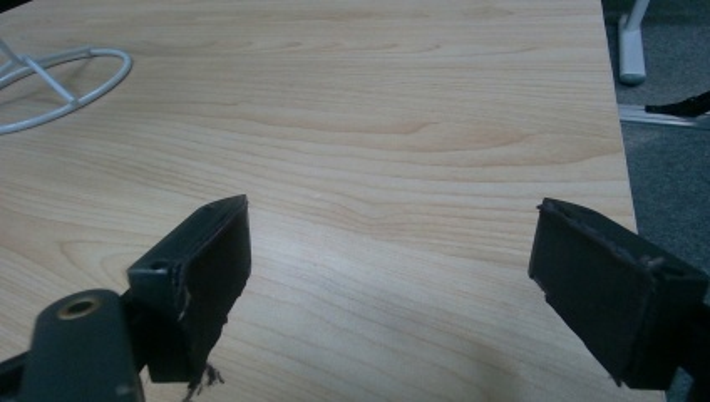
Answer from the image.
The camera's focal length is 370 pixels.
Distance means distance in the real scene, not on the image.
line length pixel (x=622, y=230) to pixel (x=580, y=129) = 12.9 centimetres
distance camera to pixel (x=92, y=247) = 17.4 centimetres
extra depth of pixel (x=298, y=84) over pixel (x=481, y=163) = 8.2 centimetres
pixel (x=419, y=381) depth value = 11.2 centimetres
